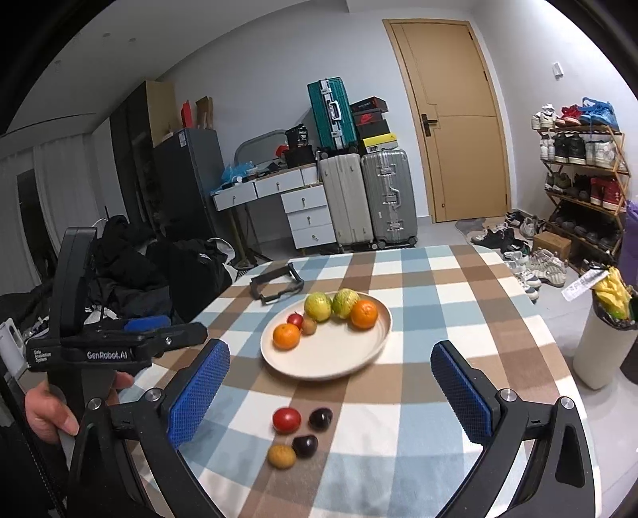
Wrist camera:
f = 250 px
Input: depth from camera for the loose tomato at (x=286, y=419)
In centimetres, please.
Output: 21.9 cm.
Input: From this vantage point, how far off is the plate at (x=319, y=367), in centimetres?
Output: 31.4 cm.
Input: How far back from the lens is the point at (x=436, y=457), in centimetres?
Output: 16.5 cm.
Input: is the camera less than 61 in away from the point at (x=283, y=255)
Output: No.
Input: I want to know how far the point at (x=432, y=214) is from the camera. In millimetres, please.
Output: 2216 mm.
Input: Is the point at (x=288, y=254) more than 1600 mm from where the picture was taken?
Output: Yes.
